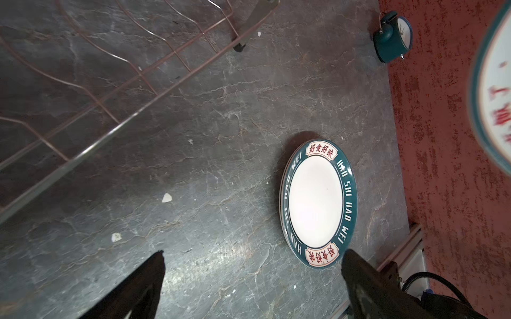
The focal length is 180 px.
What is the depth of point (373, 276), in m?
0.073
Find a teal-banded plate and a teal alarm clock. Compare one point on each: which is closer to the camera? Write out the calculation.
Teal-banded plate: at (318, 204), depth ≈ 29.2 cm
Teal alarm clock: at (392, 39), depth ≈ 43.1 cm
Compare the depths: 29.2 < 43.1
Closer to the camera: teal-banded plate
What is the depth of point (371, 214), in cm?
39.6
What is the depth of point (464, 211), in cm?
47.0
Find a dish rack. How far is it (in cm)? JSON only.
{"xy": [237, 42], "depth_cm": 22.4}
